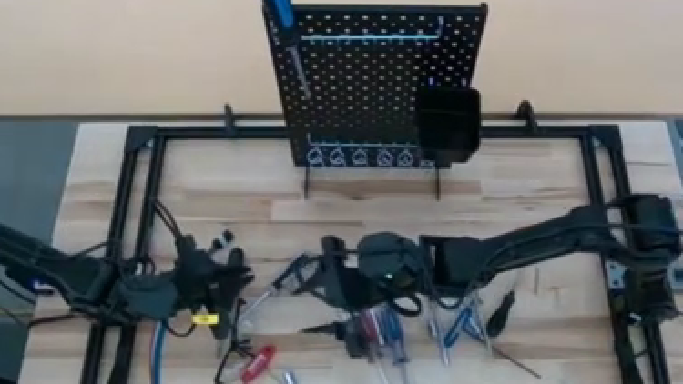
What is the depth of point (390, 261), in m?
0.739
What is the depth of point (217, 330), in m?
0.877
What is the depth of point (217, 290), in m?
0.917
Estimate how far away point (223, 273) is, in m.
0.960
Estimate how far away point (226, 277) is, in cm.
97.3
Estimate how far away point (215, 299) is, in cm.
90.6
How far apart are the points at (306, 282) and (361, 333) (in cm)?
12.1
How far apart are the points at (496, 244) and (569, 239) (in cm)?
9.6
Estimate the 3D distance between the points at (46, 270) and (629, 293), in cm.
86.7
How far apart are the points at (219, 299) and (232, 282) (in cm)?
4.0
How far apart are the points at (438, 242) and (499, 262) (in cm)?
9.6
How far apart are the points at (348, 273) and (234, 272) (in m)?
0.259
